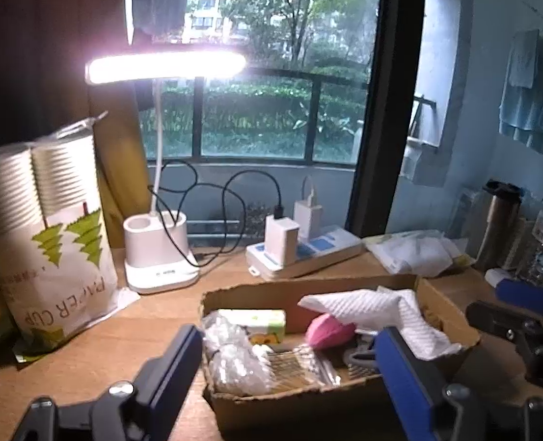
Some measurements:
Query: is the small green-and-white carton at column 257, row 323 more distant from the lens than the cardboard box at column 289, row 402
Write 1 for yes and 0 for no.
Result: 1
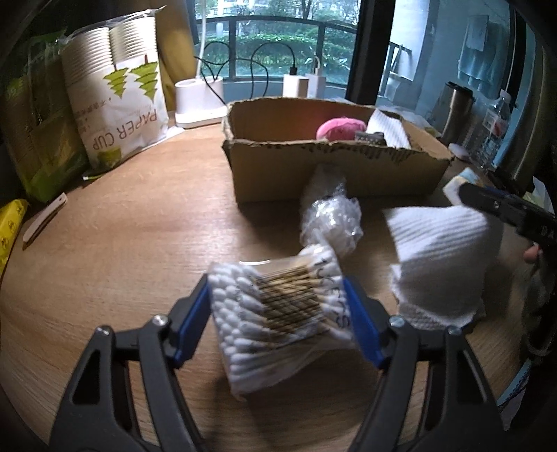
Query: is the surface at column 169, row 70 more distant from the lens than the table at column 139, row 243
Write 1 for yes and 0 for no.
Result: 1
